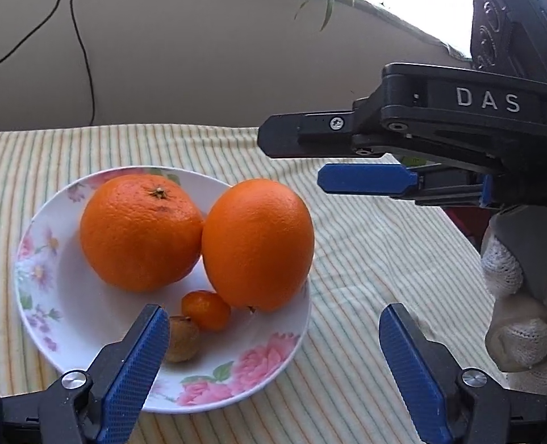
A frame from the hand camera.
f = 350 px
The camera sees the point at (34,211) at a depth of 21.7 centimeters.
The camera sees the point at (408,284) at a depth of 29.7 centimeters.
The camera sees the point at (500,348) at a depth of 12.2 centimeters.
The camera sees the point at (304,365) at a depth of 20.6 centimeters.
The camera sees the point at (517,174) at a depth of 10.9 centimeters.
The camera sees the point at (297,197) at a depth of 20.0 centimeters.
